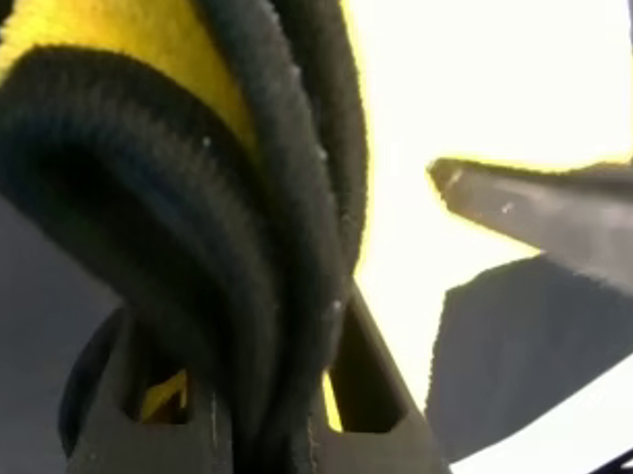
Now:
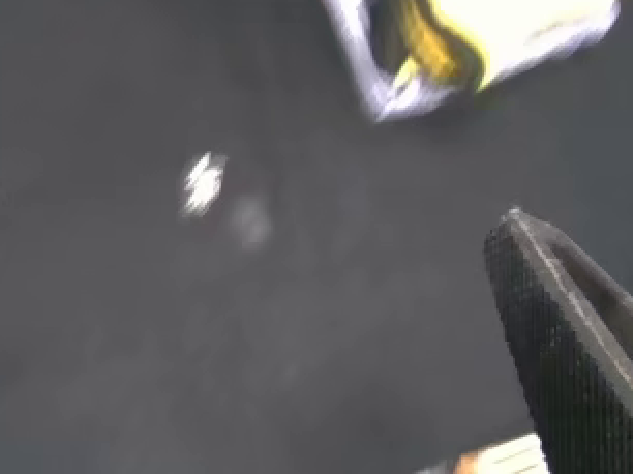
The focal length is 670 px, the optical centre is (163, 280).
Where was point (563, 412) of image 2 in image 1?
on the gripper
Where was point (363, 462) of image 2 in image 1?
out of view
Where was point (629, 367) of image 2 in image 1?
on the gripper
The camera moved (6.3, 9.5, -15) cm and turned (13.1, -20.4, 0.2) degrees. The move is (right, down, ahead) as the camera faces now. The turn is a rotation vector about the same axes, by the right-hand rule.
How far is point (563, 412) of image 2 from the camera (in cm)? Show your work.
Match in image 1: it moves with the camera, so can't triangulate
Depth by eye ≈ 9.1 cm
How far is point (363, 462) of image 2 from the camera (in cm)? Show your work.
Match in image 1: out of view, so can't triangulate
Depth by eye ≈ 41.7 cm
